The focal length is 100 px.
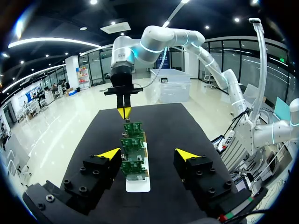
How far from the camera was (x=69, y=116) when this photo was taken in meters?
2.304

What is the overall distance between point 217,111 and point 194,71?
366.3cm

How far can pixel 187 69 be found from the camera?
4879 millimetres

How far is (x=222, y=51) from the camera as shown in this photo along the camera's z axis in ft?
9.487

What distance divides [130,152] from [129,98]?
0.586 feet

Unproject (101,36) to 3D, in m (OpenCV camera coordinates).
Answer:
(-2.286, -3.641, 3.151)

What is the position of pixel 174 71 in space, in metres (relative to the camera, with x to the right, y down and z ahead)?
(0.762, -1.348, 2.858)

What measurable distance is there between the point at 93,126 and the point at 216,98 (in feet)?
12.094

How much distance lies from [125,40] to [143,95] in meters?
2.898

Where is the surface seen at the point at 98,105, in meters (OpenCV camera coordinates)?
(-1.642, -0.246, 2.760)

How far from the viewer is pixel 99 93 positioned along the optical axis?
155.84 inches

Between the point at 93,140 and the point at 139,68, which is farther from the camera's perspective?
the point at 139,68

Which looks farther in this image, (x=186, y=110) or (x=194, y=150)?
(x=186, y=110)

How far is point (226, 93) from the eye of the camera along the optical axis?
3.534m

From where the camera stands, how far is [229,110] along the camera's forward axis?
87.40 inches

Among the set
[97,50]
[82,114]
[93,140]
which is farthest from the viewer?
[97,50]

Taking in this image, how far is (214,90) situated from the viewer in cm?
381.3

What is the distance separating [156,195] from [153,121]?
0.417m

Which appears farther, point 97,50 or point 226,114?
point 97,50

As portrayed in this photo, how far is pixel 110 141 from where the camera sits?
1.492 feet

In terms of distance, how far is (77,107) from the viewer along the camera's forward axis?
2.778 metres

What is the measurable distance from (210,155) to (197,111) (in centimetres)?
210.0

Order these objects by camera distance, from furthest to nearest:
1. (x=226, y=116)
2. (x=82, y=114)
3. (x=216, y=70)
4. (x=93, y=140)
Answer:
(x=82, y=114)
(x=226, y=116)
(x=216, y=70)
(x=93, y=140)
